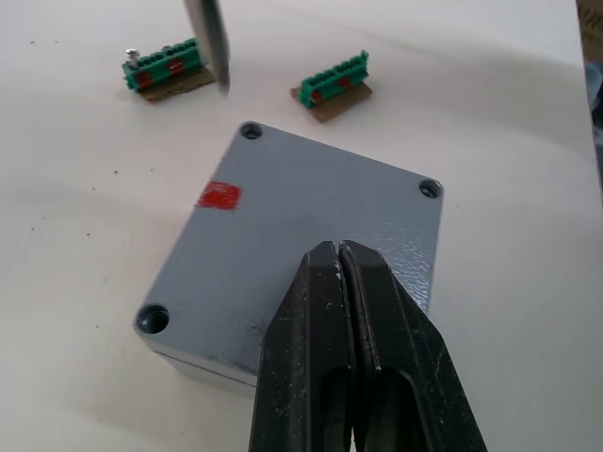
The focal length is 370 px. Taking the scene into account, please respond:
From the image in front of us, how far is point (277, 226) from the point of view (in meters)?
0.107

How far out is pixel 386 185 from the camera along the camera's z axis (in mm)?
121

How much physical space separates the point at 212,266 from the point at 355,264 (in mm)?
39

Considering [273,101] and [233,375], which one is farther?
[273,101]

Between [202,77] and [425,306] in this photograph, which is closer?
[425,306]

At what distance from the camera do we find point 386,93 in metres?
0.229

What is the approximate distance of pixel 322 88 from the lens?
0.662 feet

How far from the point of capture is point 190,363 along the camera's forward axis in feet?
0.324

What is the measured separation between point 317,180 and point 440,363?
0.232 ft

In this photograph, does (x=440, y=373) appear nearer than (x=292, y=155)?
Yes

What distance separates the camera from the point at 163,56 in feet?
0.644

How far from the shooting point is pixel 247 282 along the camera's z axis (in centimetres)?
9.7

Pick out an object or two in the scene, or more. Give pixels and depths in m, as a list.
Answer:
- lid (310, 220): 0.110 m

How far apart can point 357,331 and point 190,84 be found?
0.613ft

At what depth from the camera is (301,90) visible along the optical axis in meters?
0.203

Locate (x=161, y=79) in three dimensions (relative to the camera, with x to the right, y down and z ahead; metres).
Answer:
(-0.076, -0.078, 0.198)

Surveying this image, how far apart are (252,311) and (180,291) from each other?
0.062 feet

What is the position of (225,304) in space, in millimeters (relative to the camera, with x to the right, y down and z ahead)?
(-19, 20, 94)
